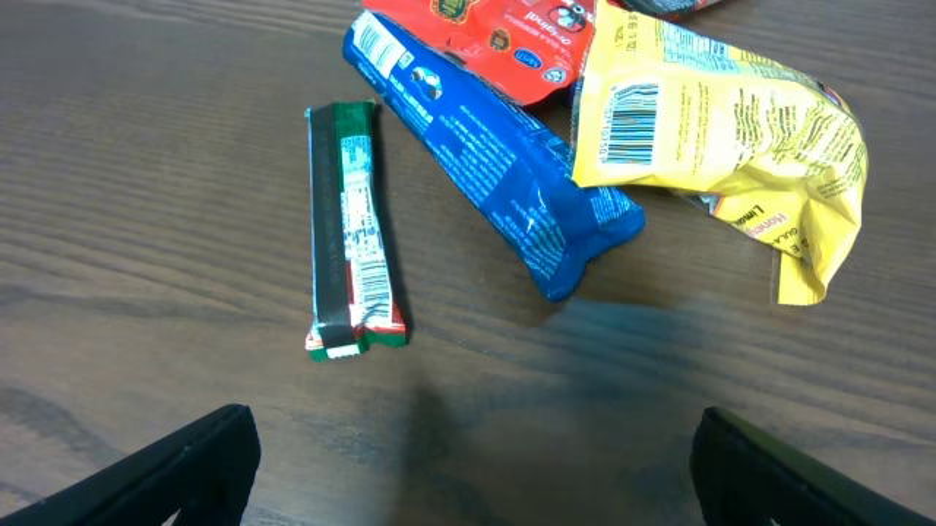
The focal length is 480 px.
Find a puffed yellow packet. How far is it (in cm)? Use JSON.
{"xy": [707, 123], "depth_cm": 17.8}
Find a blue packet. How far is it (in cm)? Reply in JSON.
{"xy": [560, 221], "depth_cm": 18.5}
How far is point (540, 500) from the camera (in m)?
0.164
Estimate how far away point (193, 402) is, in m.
0.182
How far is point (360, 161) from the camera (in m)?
0.223
